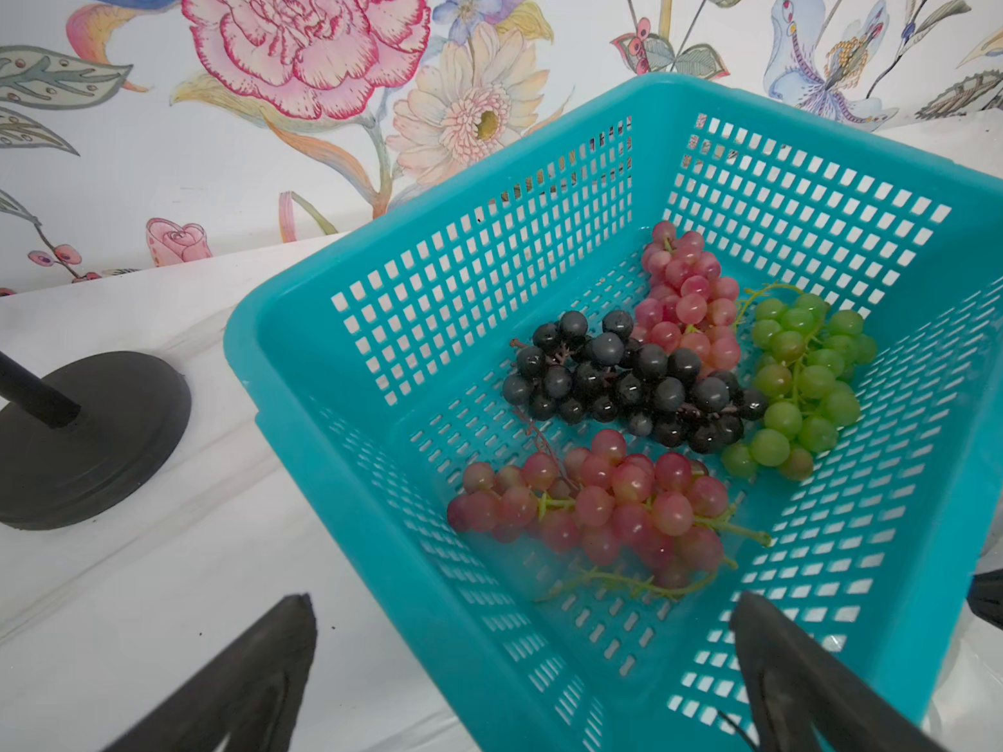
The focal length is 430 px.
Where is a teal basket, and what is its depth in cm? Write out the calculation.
Position in the image: (312, 427)
Edges: (239, 305), (978, 549)
Apparent size = sqrt((978 - 239)**2 + (549 - 305)**2) = 778 px
Physical size ~ 27.6 cm
Depth = focal length * physical size / apparent size = 430 * 27.6 / 778 = 15.3 cm
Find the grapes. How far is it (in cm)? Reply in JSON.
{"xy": [648, 414], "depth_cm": 24.7}
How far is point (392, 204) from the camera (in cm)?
39.4
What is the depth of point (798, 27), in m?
0.383
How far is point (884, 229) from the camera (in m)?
0.262
